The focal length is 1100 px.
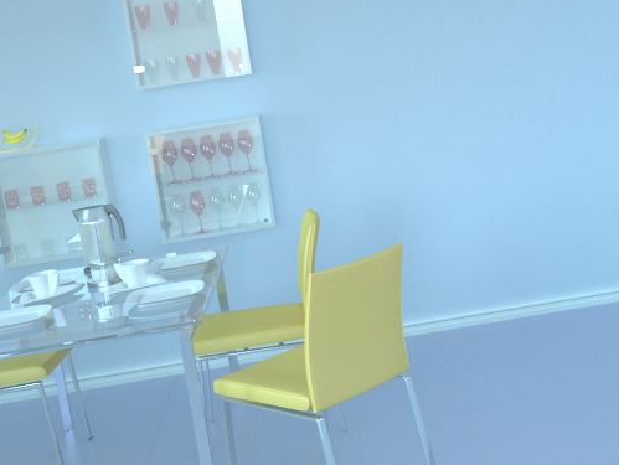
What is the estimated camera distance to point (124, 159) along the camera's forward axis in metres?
4.55

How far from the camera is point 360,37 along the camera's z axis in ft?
14.7

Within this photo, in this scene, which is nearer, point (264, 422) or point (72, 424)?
point (264, 422)

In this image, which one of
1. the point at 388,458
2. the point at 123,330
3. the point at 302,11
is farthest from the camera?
the point at 302,11

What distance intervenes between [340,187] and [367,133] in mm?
254

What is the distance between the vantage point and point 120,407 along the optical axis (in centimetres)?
436

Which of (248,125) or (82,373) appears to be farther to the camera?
(82,373)

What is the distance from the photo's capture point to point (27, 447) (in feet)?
13.4

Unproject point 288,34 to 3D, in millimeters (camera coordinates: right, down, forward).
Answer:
(-86, -812, 4481)

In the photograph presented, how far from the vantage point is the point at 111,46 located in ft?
14.7

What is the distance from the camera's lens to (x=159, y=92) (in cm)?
451

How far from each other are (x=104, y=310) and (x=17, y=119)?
1.54 metres

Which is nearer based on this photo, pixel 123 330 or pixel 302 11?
pixel 123 330

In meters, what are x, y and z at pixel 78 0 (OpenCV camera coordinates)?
(-0.92, -0.93, 4.45)

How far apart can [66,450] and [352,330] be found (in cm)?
151

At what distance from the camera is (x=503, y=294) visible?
4.67m

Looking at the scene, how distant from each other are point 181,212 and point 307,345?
1706 millimetres

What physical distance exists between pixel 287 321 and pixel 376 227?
1035 mm

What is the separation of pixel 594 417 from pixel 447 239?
137 centimetres

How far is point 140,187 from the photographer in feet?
15.0

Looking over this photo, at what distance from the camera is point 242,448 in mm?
3681

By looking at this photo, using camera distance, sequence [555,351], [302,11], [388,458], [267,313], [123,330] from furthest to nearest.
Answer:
1. [302,11]
2. [555,351]
3. [267,313]
4. [388,458]
5. [123,330]

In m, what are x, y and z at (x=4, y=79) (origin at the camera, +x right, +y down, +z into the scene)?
(-1.22, -0.61, 4.50)
